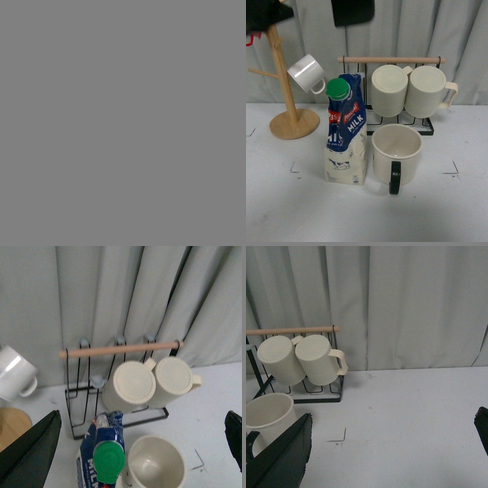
Is the cup located at (x=265, y=418) less than 70 centimeters away from the gripper tips or not? (Y/N)
Y.

